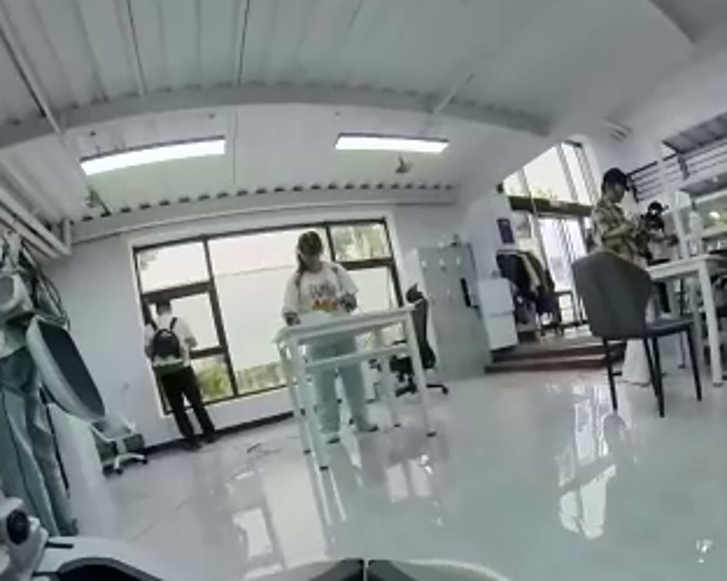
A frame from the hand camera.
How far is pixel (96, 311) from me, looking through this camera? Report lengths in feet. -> Close to 11.9 ft.
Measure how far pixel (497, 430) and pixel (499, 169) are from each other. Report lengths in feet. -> They're about 13.0 ft apart.
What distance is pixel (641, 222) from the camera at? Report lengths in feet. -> I'd say 7.5 ft.
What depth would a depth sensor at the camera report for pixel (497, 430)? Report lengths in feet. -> Maybe 5.7 ft.
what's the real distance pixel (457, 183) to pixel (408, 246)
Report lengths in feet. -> 4.2 ft or so.
